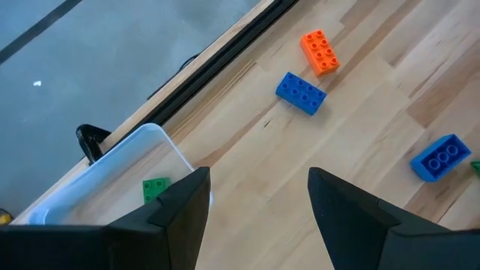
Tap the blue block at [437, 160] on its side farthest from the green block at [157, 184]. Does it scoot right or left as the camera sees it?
Left.
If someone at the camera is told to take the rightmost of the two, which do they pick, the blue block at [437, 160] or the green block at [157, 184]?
The blue block.
